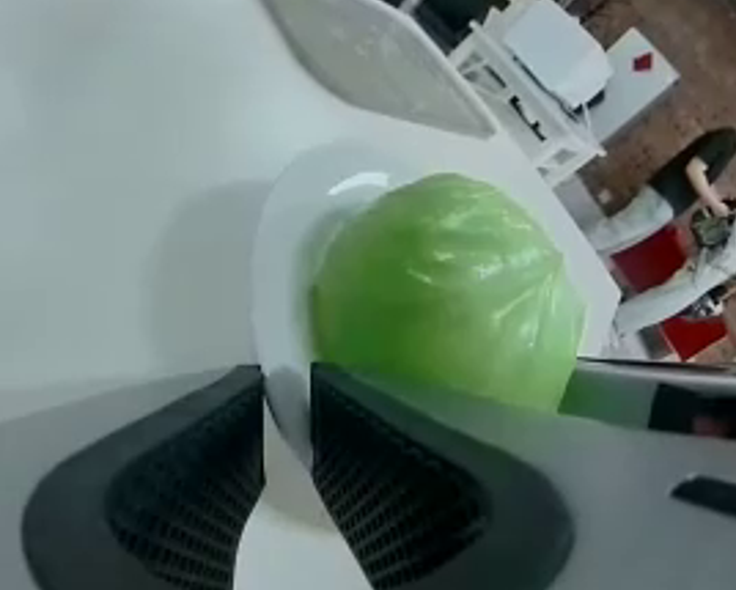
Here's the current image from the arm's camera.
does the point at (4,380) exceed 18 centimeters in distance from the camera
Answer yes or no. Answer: No.
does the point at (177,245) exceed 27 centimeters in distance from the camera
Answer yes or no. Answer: No.
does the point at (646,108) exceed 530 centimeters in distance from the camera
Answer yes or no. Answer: No.
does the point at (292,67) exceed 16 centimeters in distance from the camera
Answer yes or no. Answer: Yes.
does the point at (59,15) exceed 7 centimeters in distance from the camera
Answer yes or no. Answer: Yes.
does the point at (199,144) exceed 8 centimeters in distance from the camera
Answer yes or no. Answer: Yes.
